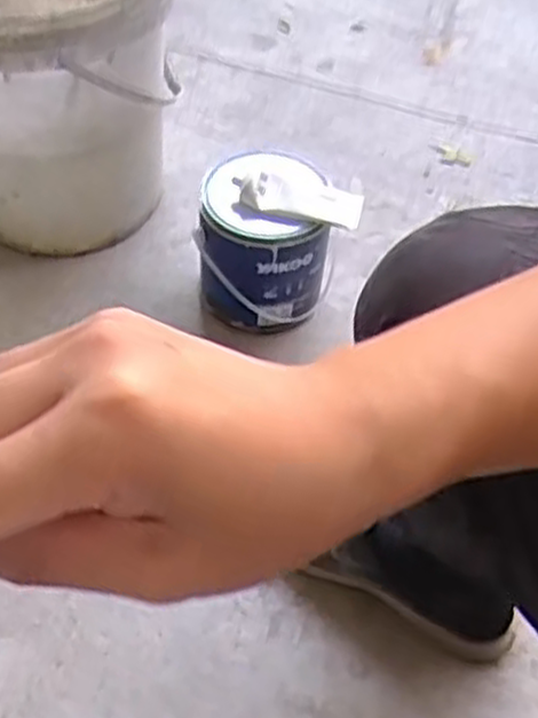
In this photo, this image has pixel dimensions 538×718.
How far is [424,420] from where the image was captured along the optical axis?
26.0 centimetres

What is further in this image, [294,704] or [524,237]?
[294,704]

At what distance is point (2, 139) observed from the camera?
3.034ft

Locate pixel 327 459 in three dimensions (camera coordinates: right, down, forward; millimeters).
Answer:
(16, 27, 240)

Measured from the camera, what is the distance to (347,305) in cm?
105.3

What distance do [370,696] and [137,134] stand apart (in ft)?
2.071

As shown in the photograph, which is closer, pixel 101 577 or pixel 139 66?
pixel 101 577

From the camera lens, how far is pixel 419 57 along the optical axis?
1.435m

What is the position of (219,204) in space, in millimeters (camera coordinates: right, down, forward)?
(-54, -168, 925)

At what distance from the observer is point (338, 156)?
1.274m

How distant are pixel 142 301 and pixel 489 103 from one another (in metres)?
0.634

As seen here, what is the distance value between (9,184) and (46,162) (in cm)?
8.5

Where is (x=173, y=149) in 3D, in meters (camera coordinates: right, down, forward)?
(-0.134, -0.295, 1.190)

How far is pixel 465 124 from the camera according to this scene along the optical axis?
128.8 cm

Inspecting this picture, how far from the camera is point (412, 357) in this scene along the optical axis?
0.282m

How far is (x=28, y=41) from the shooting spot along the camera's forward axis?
0.814 meters

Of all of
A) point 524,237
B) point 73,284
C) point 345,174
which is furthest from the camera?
point 345,174

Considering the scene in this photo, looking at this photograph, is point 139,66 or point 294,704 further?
point 139,66

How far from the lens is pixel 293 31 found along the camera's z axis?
1581 mm

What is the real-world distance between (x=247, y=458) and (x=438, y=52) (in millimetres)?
1362

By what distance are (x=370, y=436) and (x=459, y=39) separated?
1.358 metres

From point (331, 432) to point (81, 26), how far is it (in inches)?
27.09

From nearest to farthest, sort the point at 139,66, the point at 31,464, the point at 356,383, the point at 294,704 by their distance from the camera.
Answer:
1. the point at 31,464
2. the point at 356,383
3. the point at 294,704
4. the point at 139,66
